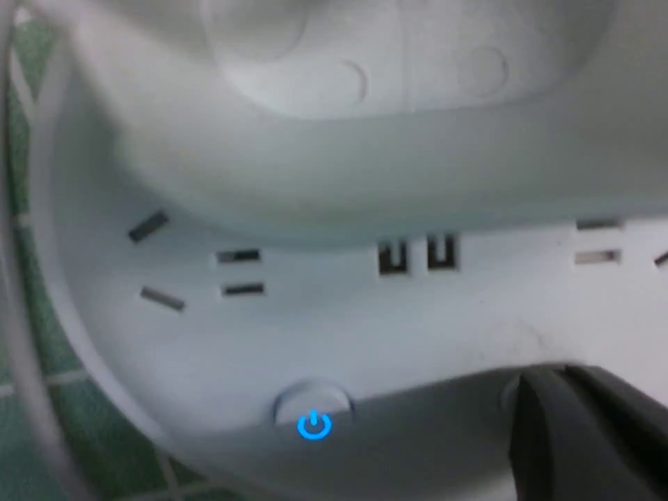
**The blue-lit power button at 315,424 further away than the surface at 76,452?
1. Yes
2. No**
2

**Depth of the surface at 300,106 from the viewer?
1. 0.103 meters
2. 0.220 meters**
1

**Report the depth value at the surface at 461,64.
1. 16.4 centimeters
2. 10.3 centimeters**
2

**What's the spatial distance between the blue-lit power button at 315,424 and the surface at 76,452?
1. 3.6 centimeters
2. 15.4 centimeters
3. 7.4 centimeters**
3

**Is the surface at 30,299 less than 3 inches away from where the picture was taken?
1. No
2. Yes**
1

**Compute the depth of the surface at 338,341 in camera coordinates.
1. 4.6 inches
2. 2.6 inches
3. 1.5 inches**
1

